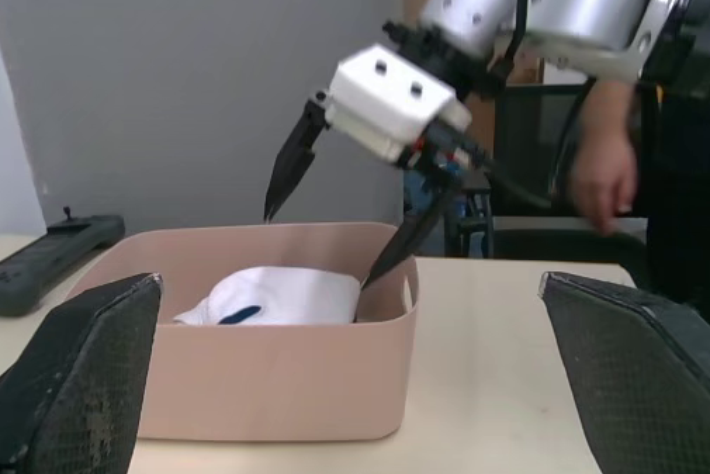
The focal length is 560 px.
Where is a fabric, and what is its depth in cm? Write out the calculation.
Location: (267, 294)
Endpoints: (207, 296), (357, 296)
Size in pixels = 357 - 207 = 150 px
True size ~ 10.9 cm
Distance = focal length * true size / size in pixels = 560 * 10.9 / 150 = 40.7 cm
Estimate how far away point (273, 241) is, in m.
0.48
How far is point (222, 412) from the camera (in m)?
0.35
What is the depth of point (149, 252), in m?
0.48
